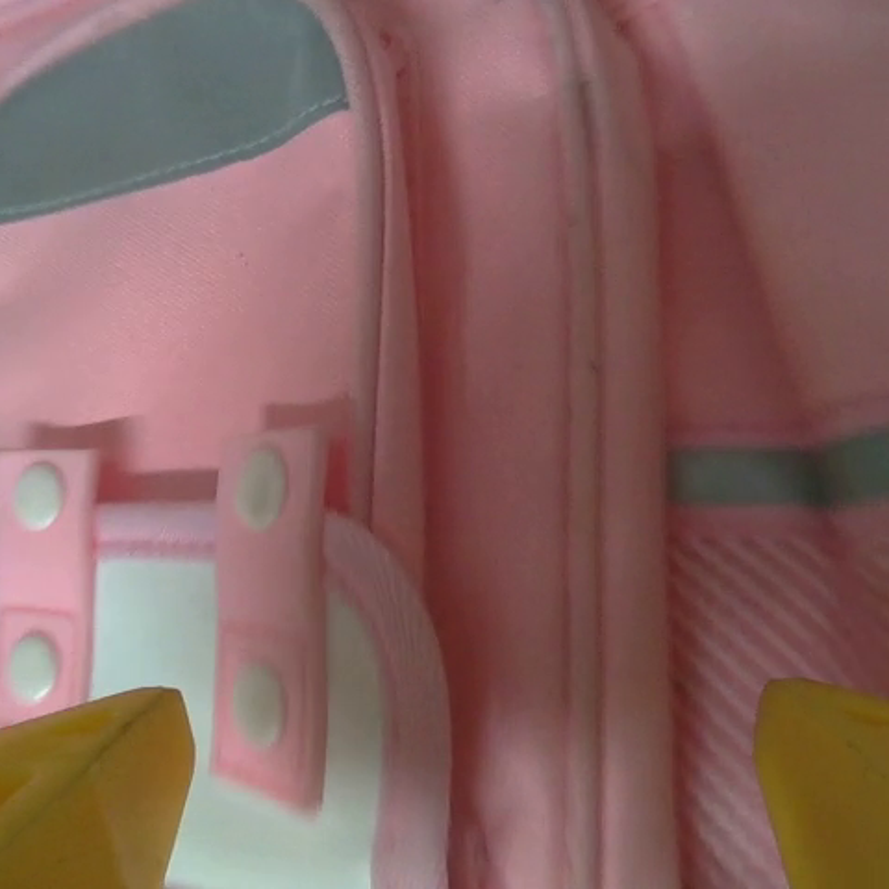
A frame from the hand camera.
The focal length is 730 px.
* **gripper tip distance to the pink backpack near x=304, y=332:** 69 mm
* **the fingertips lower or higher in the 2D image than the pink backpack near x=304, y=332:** lower
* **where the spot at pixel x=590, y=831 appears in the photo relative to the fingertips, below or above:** below
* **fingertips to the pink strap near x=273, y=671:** 37 mm
